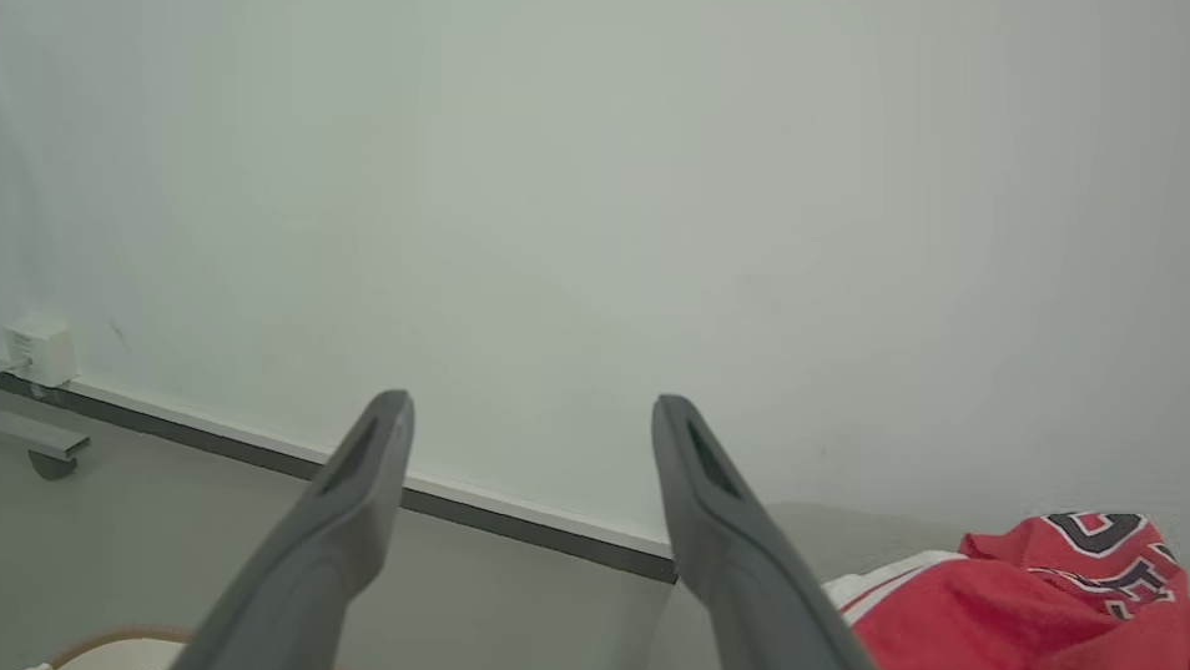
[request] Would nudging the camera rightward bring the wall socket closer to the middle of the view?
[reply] no
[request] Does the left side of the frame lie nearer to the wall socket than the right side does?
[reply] yes
